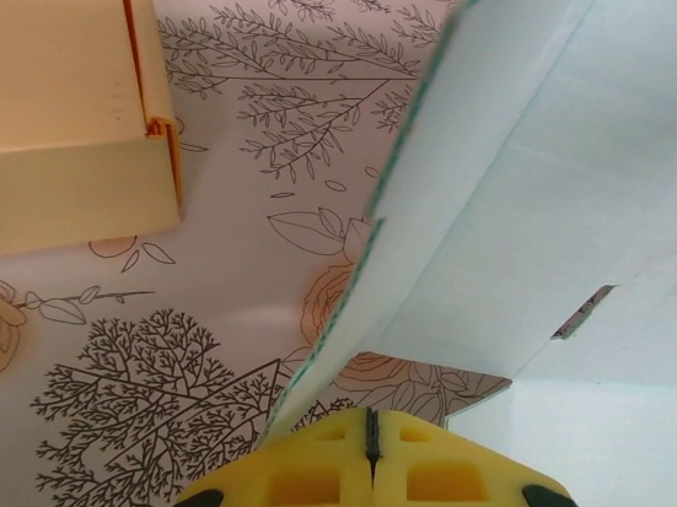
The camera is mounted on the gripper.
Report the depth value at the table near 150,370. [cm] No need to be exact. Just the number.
13
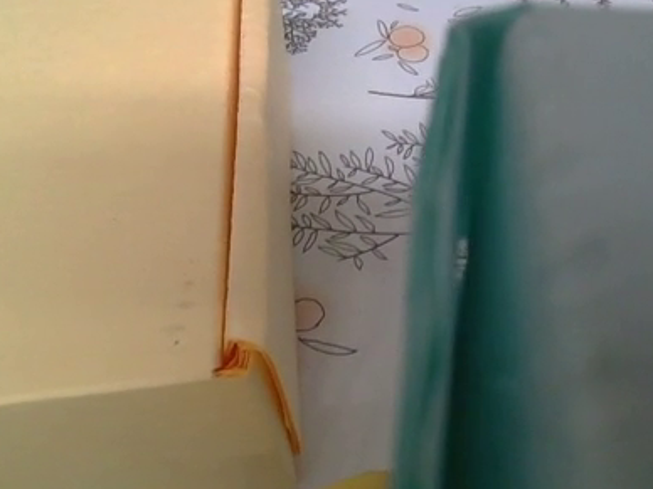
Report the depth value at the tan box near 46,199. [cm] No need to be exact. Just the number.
11
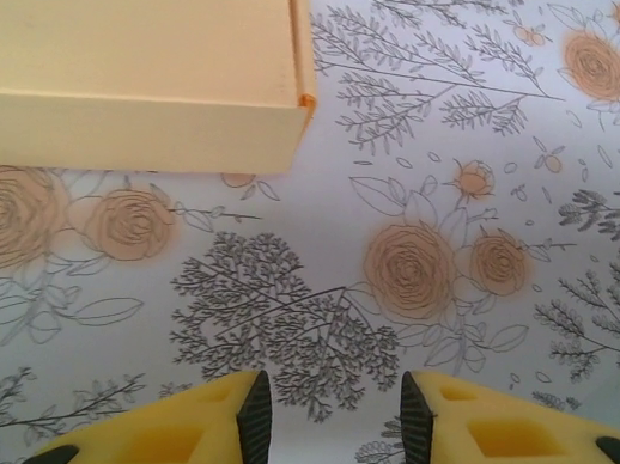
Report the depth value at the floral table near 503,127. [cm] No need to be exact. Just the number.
22
